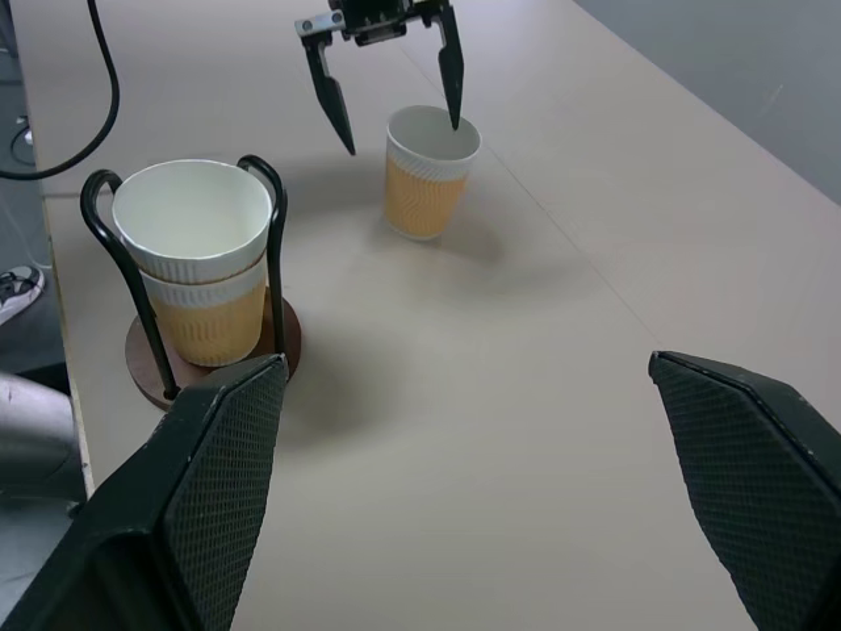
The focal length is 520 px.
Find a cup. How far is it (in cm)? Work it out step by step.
Location: (418, 132)
Endpoints: (397, 230), (443, 110)
Apparent size = √((443 - 397)² + (230 - 110)²) = 129 px
Real size ≈ 10.0 cm
Depth = focal length · real size / apparent size = 520 · 10.0 / 129 = 40.3 cm
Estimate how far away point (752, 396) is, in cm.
7.5
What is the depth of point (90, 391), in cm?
29.9
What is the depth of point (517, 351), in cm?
38.3
